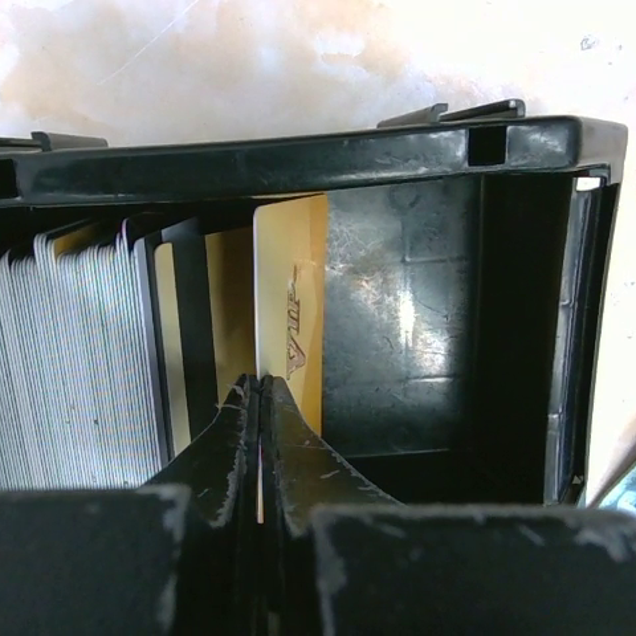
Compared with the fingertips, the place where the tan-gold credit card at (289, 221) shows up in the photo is higher.
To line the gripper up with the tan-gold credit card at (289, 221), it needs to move 0.7cm to the right.
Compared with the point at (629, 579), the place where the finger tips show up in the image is higher.
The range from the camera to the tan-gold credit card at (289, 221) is 14.6cm.
